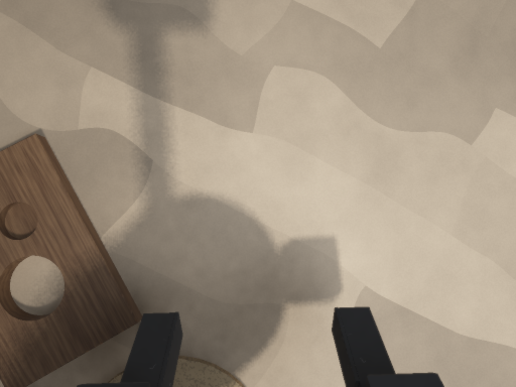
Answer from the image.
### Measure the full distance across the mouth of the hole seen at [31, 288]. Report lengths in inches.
about 1.2 in

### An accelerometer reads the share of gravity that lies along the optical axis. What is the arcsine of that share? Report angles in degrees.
about 85°

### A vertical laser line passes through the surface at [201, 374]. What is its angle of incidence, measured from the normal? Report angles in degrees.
about 0°

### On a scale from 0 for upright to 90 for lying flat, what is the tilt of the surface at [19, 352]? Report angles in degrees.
about 90°

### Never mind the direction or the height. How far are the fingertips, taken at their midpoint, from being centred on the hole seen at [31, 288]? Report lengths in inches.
about 4.3 in

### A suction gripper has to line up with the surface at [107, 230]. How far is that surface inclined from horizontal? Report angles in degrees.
about 0°

